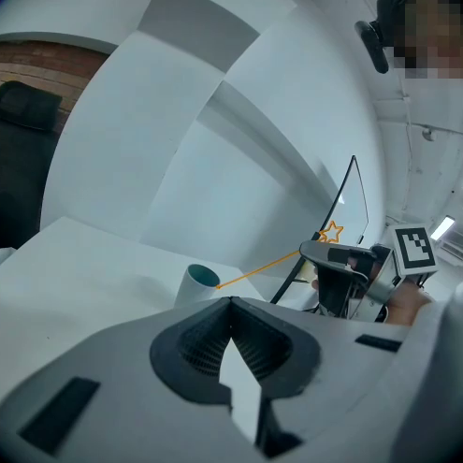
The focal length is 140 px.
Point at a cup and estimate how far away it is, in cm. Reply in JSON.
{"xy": [201, 291], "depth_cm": 26.0}
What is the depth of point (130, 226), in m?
0.448
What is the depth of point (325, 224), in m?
0.711
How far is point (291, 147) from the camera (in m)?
0.654
